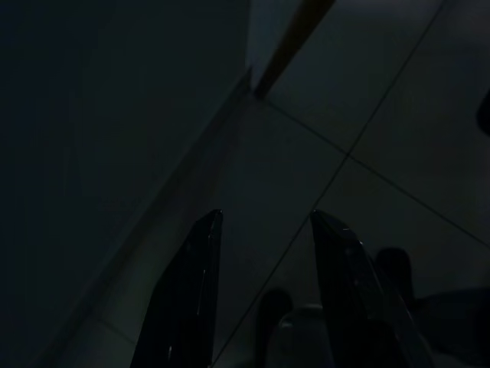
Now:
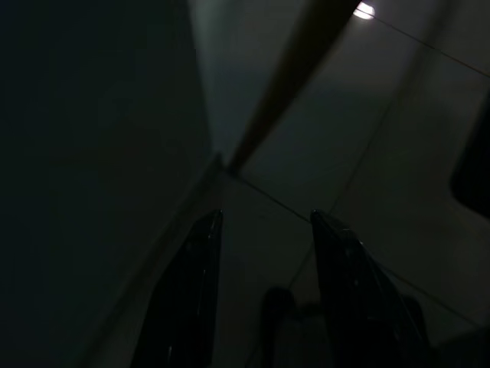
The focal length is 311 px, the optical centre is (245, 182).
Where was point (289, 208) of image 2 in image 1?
[315, 131]
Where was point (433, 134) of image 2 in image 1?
[464, 66]
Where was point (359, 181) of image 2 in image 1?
[385, 108]
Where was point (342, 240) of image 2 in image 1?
on the gripper
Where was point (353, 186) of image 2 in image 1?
[379, 113]
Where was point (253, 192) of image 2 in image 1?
[279, 114]
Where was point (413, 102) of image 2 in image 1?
[446, 32]
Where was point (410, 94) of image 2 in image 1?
[444, 24]
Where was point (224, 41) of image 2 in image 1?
out of view
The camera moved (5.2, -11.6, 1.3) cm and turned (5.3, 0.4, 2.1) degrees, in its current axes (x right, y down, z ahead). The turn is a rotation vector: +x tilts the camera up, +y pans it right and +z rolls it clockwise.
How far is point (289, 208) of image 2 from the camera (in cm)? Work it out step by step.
In image 1: (315, 131)
Lens distortion: small
Without the rotation = (315, 131) rotated by (-5.3, -0.4, -2.1) degrees = (311, 158)
Disparity in y = 158 - 208 = -50 px
Pixels from centre = 158 - 182 = -24 px
Depth = (focal length · move down - pixels from centre · move ahead) / disparity = (311 · (-11.6) - (-24) · 1.3) / (-50) = (-3607.6 - (-31.2)) / (-50) = -3576.4 / (-50) = 71.5 cm
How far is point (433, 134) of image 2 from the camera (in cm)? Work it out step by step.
In image 1: (464, 66)
Lens distortion: small
Without the rotation = (464, 66) rotated by (-5.3, -0.4, -2.1) degrees = (450, 91)
Disparity in y = 91 - 134 = -43 px
Pixels from centre = 91 - 182 = -91 px
Depth = (focal length · move down - pixels from centre · move ahead) / disparity = (311 · (-11.6) - (-91) · 1.3) / (-43) = (-3607.6 - (-118.3)) / (-43) = -3489.3 / (-43) = 81.1 cm
